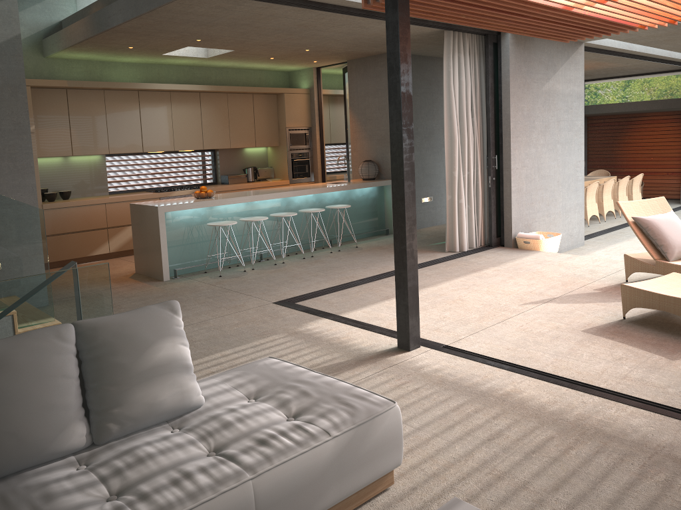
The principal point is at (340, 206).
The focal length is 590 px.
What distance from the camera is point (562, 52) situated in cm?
887

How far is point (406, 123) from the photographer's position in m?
4.16

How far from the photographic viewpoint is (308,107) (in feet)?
36.0

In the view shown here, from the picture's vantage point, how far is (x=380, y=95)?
9.68 metres

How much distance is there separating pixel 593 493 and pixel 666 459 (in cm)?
50

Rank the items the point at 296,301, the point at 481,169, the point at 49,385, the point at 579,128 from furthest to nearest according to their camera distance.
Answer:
the point at 579,128 > the point at 481,169 > the point at 296,301 > the point at 49,385

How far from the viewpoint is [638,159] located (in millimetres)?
18931

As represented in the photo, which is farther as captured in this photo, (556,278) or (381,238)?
(381,238)

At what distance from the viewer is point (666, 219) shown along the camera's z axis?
5.95m

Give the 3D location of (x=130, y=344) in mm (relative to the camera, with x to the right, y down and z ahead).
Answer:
(-880, 580, 2457)

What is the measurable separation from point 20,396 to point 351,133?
8.48 meters

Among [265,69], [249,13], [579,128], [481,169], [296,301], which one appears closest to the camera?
[296,301]

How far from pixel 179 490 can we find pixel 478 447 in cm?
157

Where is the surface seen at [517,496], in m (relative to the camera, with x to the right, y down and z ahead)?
(0.76, 1.25, 2.53)

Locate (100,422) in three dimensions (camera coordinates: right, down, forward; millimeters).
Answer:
(-960, 865, 2348)

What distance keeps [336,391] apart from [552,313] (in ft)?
10.1

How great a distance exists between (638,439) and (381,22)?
17.6 ft

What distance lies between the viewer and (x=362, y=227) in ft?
31.0

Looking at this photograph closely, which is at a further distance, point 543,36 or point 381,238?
point 381,238

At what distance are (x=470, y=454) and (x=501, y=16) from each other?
15.2 ft

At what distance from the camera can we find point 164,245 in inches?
274

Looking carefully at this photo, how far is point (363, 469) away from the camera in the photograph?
7.97ft

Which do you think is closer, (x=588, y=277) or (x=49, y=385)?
(x=49, y=385)
